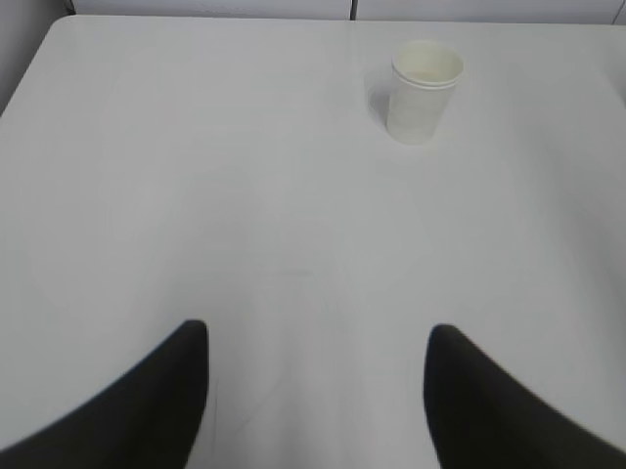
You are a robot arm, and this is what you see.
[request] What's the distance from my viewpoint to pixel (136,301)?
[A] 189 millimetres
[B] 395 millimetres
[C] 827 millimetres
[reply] B
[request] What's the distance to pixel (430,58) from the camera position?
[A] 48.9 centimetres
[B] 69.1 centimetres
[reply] A
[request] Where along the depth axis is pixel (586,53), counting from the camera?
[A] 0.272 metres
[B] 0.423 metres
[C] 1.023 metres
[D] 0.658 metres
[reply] D
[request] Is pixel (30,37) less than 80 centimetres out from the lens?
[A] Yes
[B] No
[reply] A
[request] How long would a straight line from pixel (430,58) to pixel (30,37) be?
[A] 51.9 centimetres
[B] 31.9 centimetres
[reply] A
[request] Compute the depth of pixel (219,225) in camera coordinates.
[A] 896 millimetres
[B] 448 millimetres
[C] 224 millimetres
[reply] B
